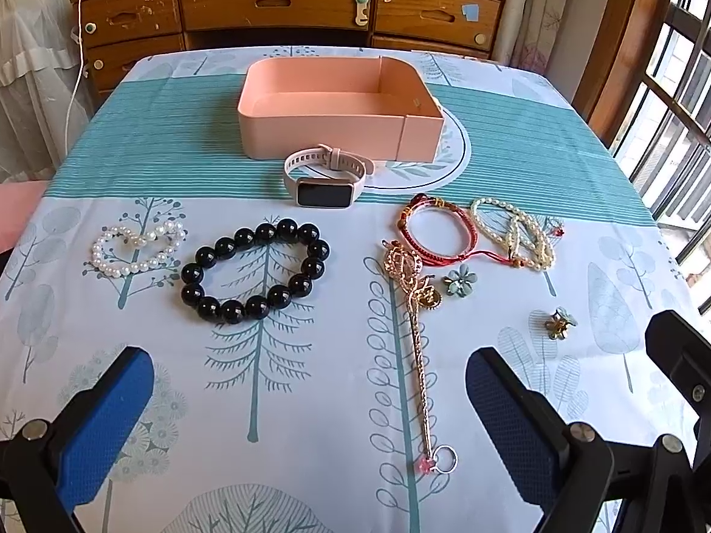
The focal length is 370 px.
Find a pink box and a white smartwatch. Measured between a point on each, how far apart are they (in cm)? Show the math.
Pink box: at (394, 118), depth ≈ 29.3 cm
White smartwatch: at (310, 192), depth ≈ 28.1 cm
Offset across the image ≈ 9.7 cm
Depth offset = 29.3 - 28.1 = 1.2 cm
Straight-line distance = √(offset across the image² + depth offset²) = √(9.7² + 1.2²) = 9.8 cm
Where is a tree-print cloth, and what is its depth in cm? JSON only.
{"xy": [263, 491], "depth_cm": 16.6}
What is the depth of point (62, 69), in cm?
90.9
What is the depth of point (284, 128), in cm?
30.2
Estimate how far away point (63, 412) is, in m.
0.071
